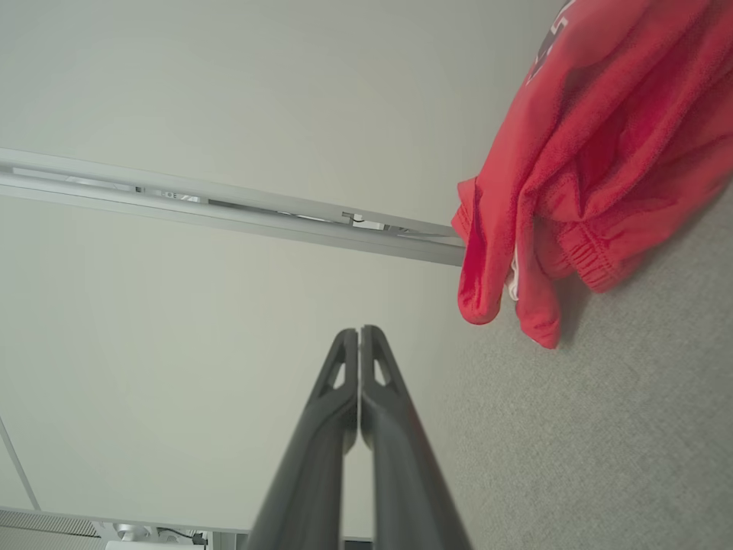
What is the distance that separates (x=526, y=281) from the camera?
0.216 m

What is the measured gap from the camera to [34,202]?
2.151 ft

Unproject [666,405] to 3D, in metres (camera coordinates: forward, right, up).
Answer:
(0.157, 0.129, -0.056)

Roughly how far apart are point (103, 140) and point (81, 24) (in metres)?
0.162

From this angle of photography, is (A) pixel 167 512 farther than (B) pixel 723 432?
Yes

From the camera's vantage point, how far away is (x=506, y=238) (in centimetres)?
20.8

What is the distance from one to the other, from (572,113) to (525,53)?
491mm

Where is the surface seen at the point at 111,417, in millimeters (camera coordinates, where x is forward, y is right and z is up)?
(858, -616, -342)

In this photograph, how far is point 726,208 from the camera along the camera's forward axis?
151mm

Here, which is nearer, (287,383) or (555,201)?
(555,201)

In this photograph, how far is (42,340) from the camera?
0.769 m

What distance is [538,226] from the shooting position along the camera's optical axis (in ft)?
0.672

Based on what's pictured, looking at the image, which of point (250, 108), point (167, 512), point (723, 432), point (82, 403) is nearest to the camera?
point (723, 432)

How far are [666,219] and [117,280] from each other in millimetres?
830

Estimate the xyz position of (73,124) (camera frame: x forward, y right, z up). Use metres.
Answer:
(0.604, -0.474, 0.244)

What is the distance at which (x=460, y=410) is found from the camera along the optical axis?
1.160 feet

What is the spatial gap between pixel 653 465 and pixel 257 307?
68.1cm

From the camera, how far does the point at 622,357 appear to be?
0.185 meters

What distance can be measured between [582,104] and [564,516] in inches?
8.24

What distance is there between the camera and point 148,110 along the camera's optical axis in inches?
23.59

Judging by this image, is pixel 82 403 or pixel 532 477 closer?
pixel 532 477

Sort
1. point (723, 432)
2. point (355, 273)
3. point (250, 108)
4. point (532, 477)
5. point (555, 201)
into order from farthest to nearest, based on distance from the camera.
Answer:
point (355, 273), point (250, 108), point (532, 477), point (555, 201), point (723, 432)

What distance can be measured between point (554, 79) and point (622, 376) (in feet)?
0.466
